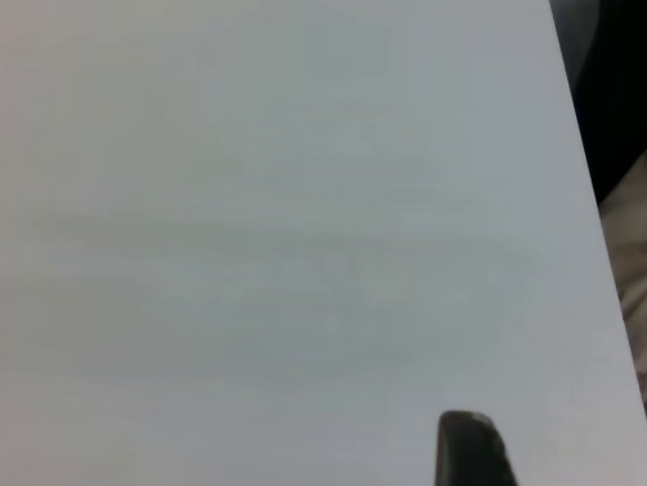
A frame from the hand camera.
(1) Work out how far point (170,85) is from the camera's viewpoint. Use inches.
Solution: roughly 23.3in
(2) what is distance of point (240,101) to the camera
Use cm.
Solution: roughly 59.3cm
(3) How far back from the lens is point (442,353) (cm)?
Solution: roughly 50.8cm
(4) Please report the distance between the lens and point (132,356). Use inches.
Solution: roughly 19.0in
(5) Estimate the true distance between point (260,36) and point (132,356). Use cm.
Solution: roughly 28.5cm
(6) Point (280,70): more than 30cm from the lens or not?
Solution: yes
